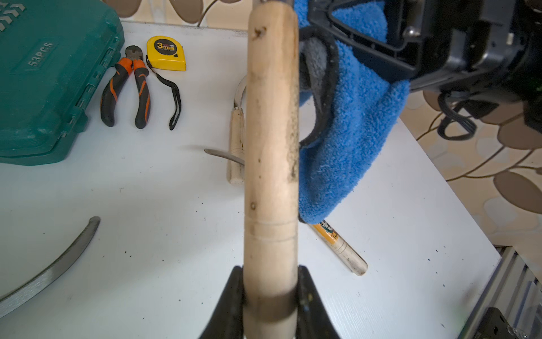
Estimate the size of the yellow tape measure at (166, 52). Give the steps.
Actual size: about 5.5 cm
Endpoints: (166, 36), (166, 69)
Apparent size = 69 - 36 = 33 px
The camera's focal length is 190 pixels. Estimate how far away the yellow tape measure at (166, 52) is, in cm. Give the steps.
Distance from the camera = focal length * actual size / apparent size = 190 * 5.5 / 33 = 31.7 cm
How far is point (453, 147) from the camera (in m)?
0.519
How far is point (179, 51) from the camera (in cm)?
32.9
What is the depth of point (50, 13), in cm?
24.3
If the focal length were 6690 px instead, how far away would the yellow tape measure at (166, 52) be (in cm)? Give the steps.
Distance from the camera = focal length * actual size / apparent size = 6690 * 5.5 / 33 = 1115.0 cm
